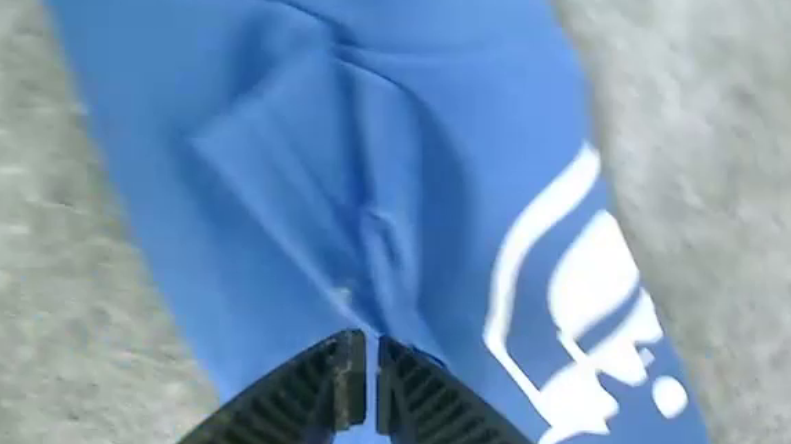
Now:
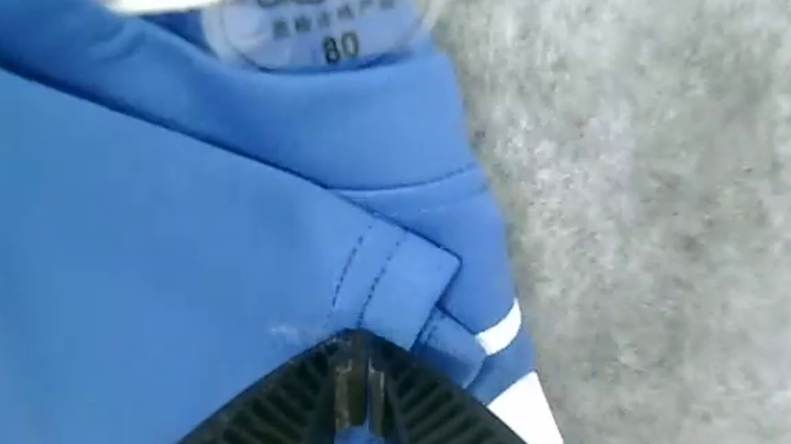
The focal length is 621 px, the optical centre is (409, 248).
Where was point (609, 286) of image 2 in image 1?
[679, 139]
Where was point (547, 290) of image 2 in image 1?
[627, 145]
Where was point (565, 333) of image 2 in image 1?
[642, 181]
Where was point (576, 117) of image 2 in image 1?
out of view
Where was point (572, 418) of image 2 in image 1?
[648, 254]
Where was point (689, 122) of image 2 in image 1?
out of view
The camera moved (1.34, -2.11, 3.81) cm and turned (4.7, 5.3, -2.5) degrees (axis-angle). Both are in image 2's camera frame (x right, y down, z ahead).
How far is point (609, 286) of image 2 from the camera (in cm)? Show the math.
Same point in image 1: (679, 139)
Lens distortion: small
Corrected for the turn = (679, 139) rotated by (-4.7, -5.3, 2.5) degrees = (614, 204)
Parallax in y = 204 - 286 = -82 px
Pixels from centre = 204 - 248 = -44 px
Depth = (focal length * move down - pixels from centre * move ahead) / parallax = (621 * (-2.11) - (-44) * 3.81) / (-82) = (-1310.31 - (-167.64)) / (-82) = -1142.67 / (-82) = 13.9 cm
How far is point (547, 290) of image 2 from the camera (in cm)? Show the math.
Same point in image 1: (627, 145)
Lens distortion: small
Corrected for the turn = (627, 145) rotated by (-4.7, -5.3, 2.5) degrees = (566, 207)
Parallax in y = 207 - 290 = -83 px
Pixels from centre = 207 - 248 = -41 px
Depth = (focal length * move down - pixels from centre * move ahead) / parallax = (621 * (-2.11) - (-41) * 3.81) / (-83) = (-1310.31 - (-156.21)) / (-83) = -1154.1 / (-83) = 13.9 cm
